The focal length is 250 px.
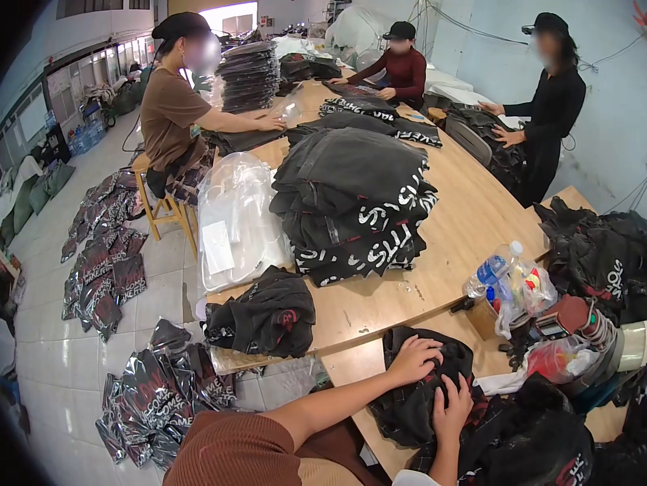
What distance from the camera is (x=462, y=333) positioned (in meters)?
0.538

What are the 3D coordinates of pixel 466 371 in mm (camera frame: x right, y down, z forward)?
(306, 286, 430)

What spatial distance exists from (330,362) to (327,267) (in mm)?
215

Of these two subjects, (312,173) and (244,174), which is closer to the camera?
(312,173)

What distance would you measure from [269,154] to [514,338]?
3.418 ft

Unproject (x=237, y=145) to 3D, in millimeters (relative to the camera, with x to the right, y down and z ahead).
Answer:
(-383, -419, 980)

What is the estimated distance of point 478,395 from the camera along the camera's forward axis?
39.7 centimetres

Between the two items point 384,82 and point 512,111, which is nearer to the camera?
point 512,111

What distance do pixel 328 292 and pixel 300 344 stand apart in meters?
0.155

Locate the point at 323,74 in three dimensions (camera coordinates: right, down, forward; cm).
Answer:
(-3.8, -141.8, 175.9)

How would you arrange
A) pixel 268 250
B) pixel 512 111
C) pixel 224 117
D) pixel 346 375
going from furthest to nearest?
pixel 512 111
pixel 224 117
pixel 268 250
pixel 346 375

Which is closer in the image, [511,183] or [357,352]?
[357,352]

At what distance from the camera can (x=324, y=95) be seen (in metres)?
1.456

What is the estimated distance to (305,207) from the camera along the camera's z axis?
535mm

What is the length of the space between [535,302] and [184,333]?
63.30 inches

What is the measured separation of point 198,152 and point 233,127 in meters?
0.178

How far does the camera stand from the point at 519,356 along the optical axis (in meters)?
0.469

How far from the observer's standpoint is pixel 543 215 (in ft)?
2.779

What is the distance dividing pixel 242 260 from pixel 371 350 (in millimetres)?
363

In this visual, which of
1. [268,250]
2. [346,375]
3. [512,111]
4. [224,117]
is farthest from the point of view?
[512,111]

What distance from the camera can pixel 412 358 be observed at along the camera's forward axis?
45.6cm

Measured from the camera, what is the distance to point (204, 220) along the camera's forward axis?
0.640m

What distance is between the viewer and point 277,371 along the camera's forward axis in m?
1.143
